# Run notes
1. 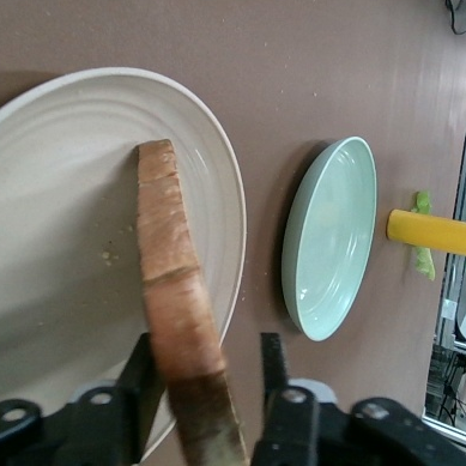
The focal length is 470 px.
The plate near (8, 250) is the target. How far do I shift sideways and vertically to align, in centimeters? left 8.2 centimeters, up 3.3 centimeters
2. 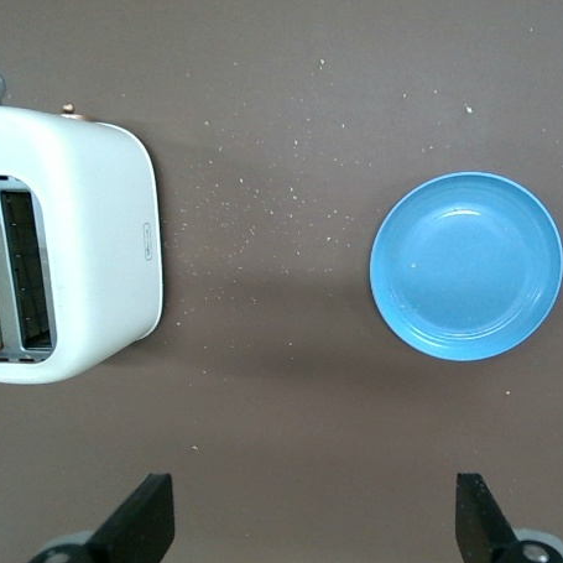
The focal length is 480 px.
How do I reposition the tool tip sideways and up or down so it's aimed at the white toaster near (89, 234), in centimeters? left 19.8 centimeters, up 9.7 centimeters
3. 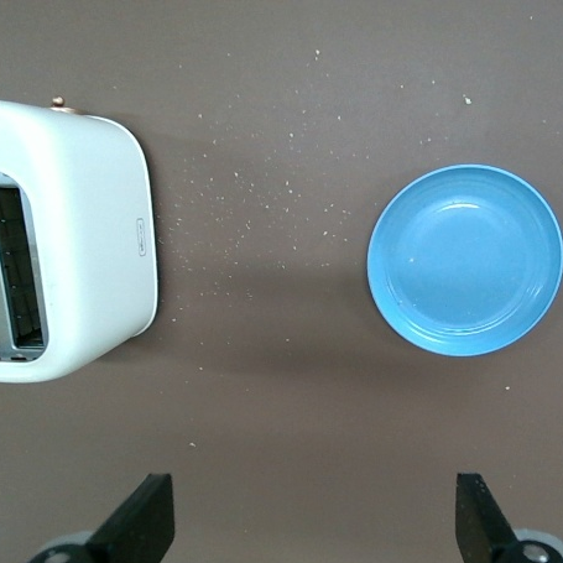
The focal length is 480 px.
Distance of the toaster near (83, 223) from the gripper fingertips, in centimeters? 31.8 centimeters
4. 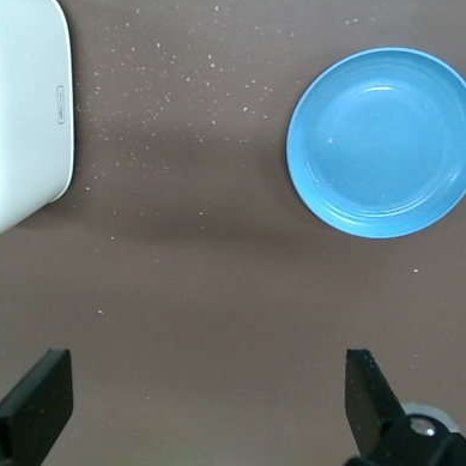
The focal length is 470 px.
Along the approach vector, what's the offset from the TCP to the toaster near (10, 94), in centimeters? 20.9 centimeters
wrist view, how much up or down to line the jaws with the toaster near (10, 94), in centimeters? up 11.5 centimeters
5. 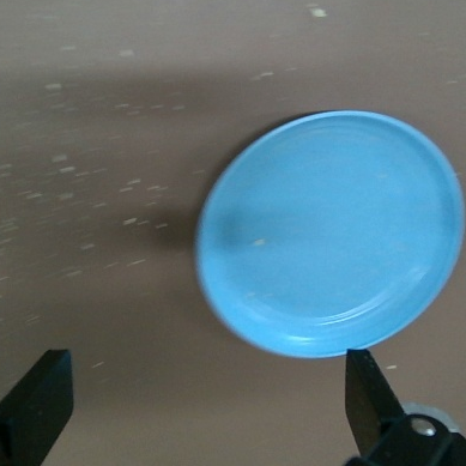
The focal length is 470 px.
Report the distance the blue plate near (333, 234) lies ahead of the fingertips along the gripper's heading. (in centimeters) 19.5 centimeters
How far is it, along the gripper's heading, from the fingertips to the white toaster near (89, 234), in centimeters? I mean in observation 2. 22.9 centimeters
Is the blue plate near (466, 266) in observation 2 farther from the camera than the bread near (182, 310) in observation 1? yes
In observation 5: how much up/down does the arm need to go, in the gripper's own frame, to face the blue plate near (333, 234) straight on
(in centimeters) up 0.6 centimeters
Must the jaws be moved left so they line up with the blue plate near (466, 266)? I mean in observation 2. no
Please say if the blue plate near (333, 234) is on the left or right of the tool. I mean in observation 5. right
